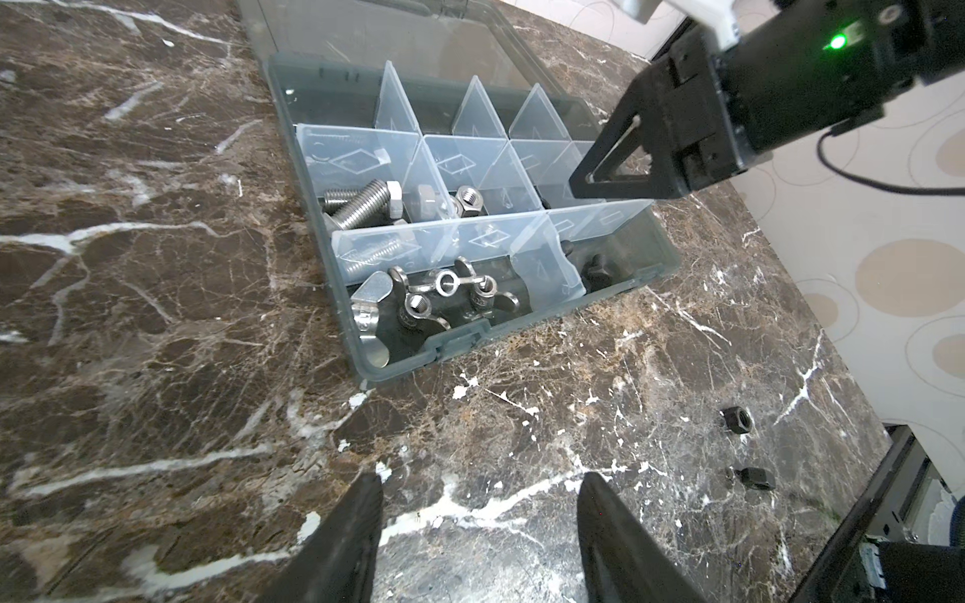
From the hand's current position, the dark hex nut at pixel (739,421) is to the right.
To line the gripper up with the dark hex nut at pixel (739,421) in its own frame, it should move 24 cm right and 15 cm down.
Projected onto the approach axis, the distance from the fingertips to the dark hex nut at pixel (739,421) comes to 17 cm.
